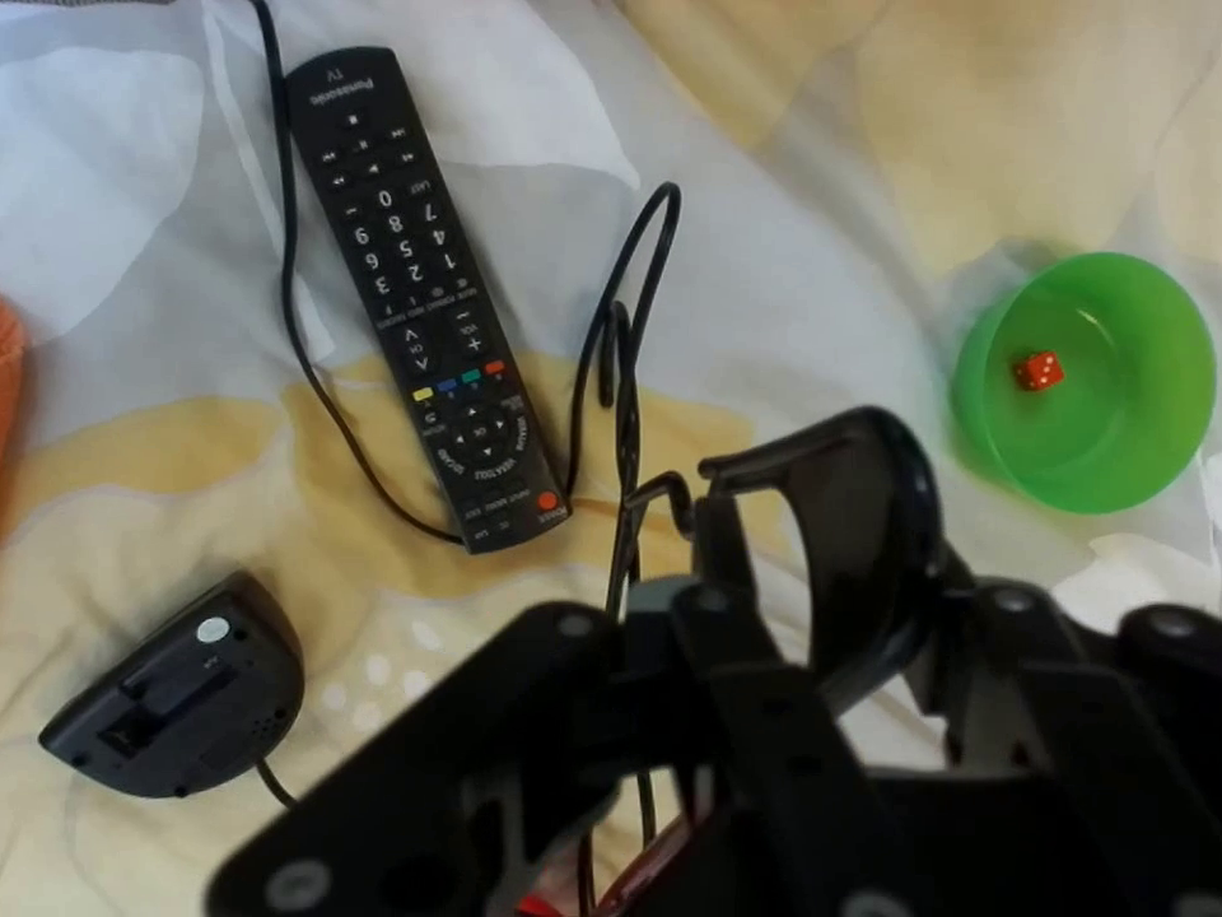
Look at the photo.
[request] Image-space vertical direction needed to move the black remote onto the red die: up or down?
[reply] Down
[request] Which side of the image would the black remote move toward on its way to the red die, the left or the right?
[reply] Right
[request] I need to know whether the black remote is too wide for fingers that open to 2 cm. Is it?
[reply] Yes
